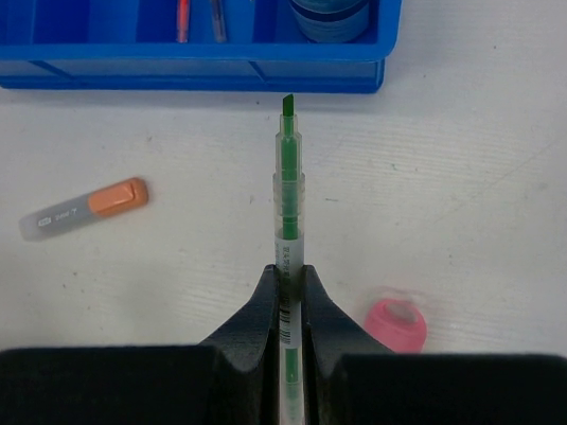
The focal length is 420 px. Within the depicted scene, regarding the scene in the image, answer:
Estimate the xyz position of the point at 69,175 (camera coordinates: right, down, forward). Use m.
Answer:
(-0.186, -0.032, 0.366)

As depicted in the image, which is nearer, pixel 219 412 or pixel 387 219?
pixel 219 412

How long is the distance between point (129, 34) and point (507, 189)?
323mm

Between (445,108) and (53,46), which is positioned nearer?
(53,46)

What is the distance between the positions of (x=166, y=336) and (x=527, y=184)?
30.2 centimetres

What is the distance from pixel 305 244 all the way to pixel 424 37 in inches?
7.05

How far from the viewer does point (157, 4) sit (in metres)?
0.314

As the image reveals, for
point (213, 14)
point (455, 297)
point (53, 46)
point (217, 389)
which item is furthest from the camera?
point (213, 14)

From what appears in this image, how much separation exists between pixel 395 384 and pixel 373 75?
27.9cm

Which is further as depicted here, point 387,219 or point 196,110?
point 196,110

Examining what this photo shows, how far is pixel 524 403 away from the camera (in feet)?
0.098

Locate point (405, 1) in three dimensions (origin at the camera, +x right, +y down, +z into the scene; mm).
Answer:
(92, -159, 310)

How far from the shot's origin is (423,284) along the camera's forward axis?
0.305 m

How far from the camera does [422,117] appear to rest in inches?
12.08

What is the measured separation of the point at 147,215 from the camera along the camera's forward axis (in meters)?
0.350

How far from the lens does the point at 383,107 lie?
1.026ft

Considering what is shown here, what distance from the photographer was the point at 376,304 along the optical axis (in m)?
0.294

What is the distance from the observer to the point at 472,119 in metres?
0.300

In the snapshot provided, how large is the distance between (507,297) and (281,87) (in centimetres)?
22.7

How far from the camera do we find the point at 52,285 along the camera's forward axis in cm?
36.8

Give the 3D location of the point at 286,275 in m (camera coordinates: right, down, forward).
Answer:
(0.001, 0.020, 0.131)

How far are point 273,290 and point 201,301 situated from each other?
24.1 centimetres

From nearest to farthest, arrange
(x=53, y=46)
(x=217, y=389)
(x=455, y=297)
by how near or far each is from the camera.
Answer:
(x=217, y=389) < (x=53, y=46) < (x=455, y=297)
